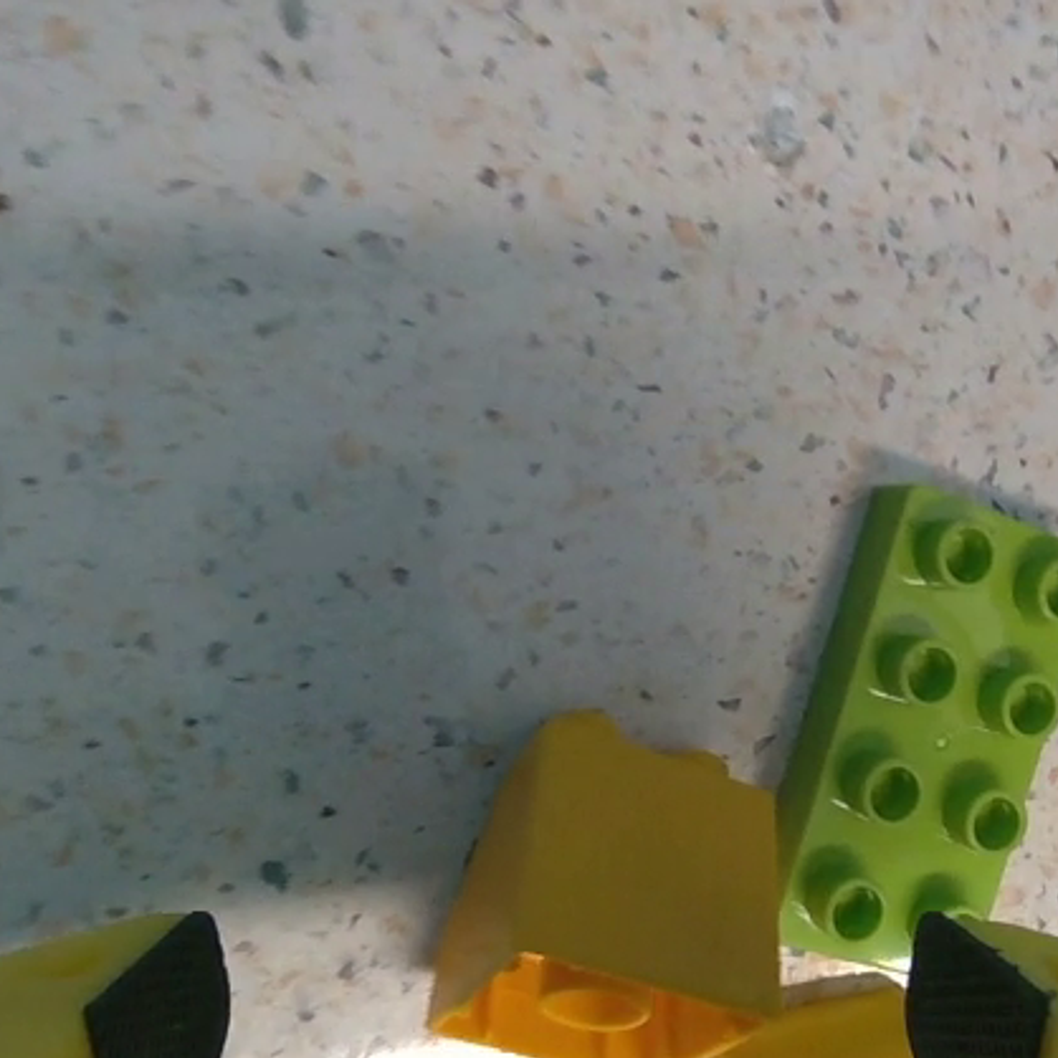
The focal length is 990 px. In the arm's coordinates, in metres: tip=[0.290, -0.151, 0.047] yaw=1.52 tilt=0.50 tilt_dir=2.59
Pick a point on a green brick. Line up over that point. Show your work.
Green brick: at (935, 707)
Going straight down, the gripper lands at: (546, 934)
Error right in the picture ≈ 0.055 m
Error up in the picture ≈ 0.020 m
Picture right, in the arm's axes = (cos(yaw), sin(yaw)) = (cos(1.52), sin(1.52)) = (0.051, 0.999)
Picture up, in the arm's axes = (-sin(yaw), cos(yaw)) = (-0.999, 0.051)
Move = error right × picture right + error up × picture up = 0.055 × (0.051, 0.999) + 0.020 × (-0.999, 0.051) = (-0.017, 0.056) m
New position = tip + move = (0.290, -0.151) + (-0.017, 0.056) = (0.273, -0.095) m
Length of the move = √((-0.017)² + 0.056²) = 0.059 m
Lined up before moving (within 0.02 m)? 0.059 ≥ 0.02, so no
